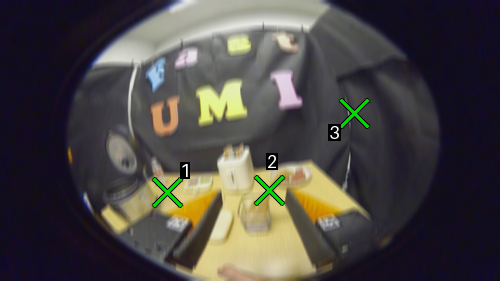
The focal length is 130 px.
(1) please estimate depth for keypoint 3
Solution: Approx. 25.0 inches.
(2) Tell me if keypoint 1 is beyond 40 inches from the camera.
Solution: No.
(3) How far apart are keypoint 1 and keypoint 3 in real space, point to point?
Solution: Approx. 51.1 inches.
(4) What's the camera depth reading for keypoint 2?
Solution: Approx. 9.9 inches.
